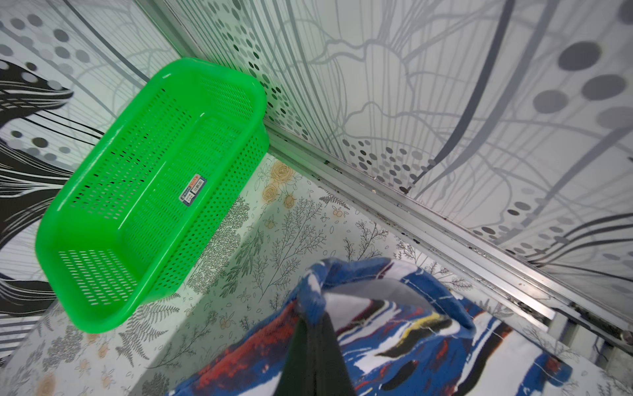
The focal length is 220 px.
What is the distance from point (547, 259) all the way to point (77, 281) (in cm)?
60.4

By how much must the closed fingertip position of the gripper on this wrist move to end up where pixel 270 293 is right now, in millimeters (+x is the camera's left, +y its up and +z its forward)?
(61, -76, 220)

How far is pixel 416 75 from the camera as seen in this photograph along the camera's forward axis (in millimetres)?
176

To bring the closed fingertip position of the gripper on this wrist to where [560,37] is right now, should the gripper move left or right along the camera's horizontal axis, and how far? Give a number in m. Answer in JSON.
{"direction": "right", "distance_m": 0.119}

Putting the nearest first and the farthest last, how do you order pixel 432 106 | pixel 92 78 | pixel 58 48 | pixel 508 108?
1. pixel 508 108
2. pixel 432 106
3. pixel 58 48
4. pixel 92 78

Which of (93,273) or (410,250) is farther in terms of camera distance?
(93,273)

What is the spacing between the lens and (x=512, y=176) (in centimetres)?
19.3

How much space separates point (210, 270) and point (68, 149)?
305mm

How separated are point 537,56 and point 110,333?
590 mm

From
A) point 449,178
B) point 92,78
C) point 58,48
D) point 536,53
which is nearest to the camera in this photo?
point 536,53

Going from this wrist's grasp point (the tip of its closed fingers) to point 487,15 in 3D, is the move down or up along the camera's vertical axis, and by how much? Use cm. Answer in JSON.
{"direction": "up", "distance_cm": 14.1}

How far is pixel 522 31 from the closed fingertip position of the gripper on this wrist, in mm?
170

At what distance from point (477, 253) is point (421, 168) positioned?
0.469 feet

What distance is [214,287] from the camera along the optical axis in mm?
343

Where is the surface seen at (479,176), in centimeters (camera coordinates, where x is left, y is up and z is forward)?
(-16.4, 2.0, 21.8)

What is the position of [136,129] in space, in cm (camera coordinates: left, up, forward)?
(32.1, 11.5, 40.2)

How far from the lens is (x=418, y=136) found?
0.232 m

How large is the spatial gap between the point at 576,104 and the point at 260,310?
350 millimetres

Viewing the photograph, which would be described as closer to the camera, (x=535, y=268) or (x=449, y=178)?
(x=449, y=178)

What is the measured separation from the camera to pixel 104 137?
0.378 meters

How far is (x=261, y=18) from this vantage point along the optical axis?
0.788 ft

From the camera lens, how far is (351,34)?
0.603ft

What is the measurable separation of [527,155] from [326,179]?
254 millimetres

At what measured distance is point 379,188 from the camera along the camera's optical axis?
1.213 feet

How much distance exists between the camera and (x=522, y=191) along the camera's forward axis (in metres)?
0.198

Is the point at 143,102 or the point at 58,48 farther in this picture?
the point at 143,102

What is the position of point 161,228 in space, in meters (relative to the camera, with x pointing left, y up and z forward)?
(0.273, -0.052, 0.399)
